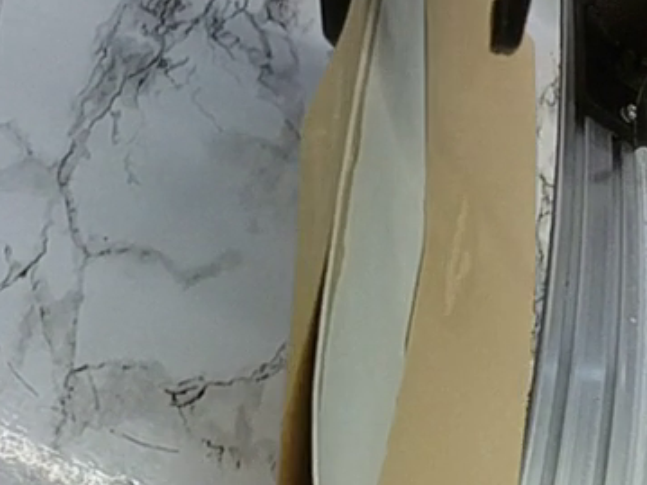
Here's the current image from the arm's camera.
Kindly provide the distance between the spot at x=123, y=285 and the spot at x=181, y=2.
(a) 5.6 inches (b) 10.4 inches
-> (a) 5.6 inches
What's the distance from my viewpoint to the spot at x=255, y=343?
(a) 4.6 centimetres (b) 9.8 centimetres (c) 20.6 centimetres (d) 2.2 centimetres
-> (c) 20.6 centimetres
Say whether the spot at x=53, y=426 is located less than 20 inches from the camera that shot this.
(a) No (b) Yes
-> (b) Yes
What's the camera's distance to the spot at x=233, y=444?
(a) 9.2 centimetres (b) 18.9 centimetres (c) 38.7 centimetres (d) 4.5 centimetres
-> (b) 18.9 centimetres
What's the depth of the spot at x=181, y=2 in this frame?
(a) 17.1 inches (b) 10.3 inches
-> (b) 10.3 inches
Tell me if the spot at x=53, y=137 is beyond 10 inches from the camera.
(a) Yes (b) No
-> (b) No
